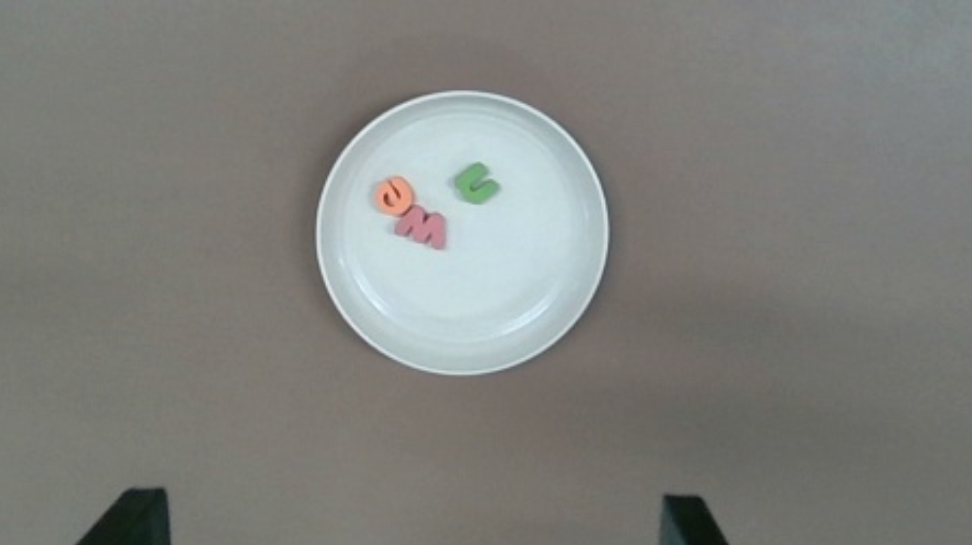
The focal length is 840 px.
Q1. Does the beige plate measure less than 0.08 meters from side to side?
A1. No.

